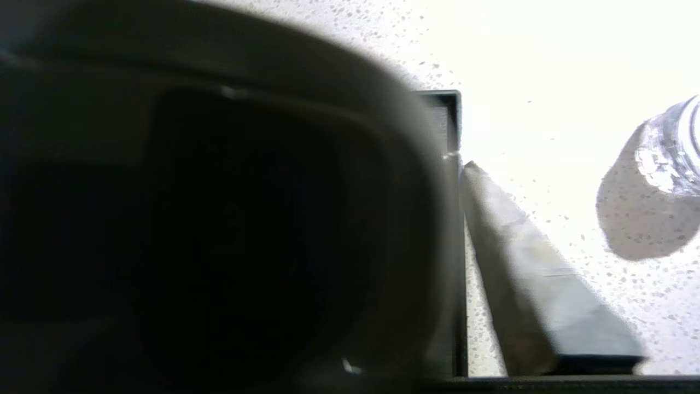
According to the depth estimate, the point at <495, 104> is 26.8 centimeters from the camera.
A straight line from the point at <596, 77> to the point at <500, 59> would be 7.3 centimeters long.
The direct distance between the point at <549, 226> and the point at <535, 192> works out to 2.6 centimeters.
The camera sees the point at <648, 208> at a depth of 24.7 centimeters.
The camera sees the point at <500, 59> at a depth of 27.2 centimeters.
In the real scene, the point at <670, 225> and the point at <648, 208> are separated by 1.8 centimeters, point to point.
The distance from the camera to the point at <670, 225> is 24.4 centimeters.
